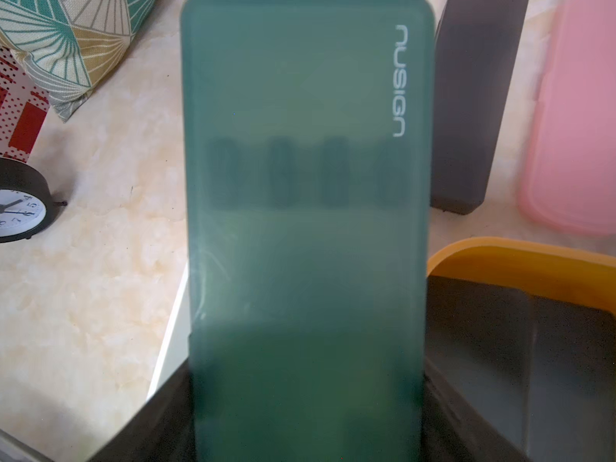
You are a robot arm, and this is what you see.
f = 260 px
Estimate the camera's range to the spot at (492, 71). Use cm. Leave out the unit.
23
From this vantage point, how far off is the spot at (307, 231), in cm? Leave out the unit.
8
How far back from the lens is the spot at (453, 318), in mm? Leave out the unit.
186
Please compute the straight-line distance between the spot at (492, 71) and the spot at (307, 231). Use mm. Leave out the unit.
262
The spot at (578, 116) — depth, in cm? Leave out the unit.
22
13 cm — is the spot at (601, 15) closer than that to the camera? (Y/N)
N
